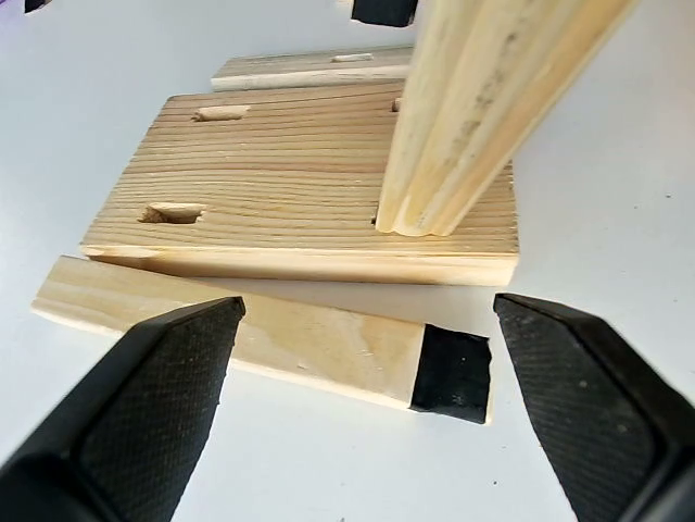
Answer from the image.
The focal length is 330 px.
Depth order question: does the spot at 155,266 come after the spot at 501,280 going away from the camera?
Yes

I need to know which of the spot at 141,248 and the spot at 196,380 is farther from the camera.
The spot at 141,248

How far apart, point to point, are the spot at 399,487 and the spot at 279,166? Round it.
About 0.17 m

Depth estimate for the spot at 399,487, please. Round it.
About 0.13 m

How far back from the lens is the spot at 279,166? Round it.
About 0.19 m

How far from the camera would you say the spot at 160,371 is? Round it.
About 0.06 m

